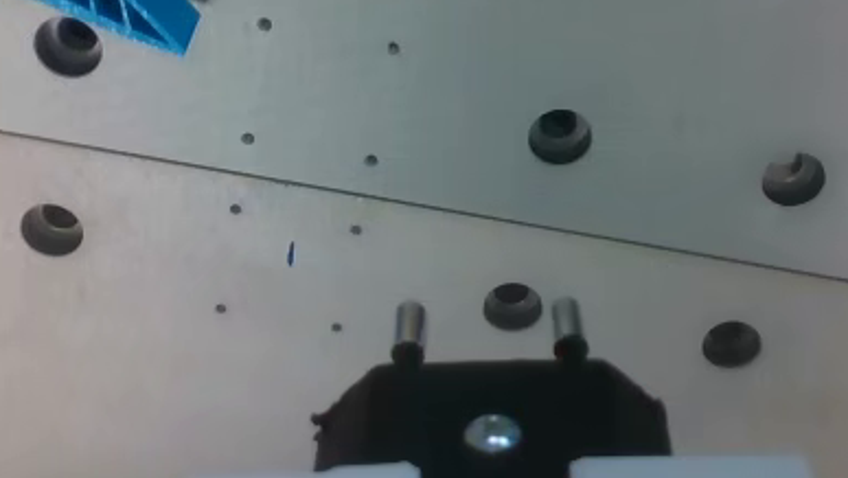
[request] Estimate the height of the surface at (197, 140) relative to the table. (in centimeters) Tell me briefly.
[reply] It's 0.0 cm up.
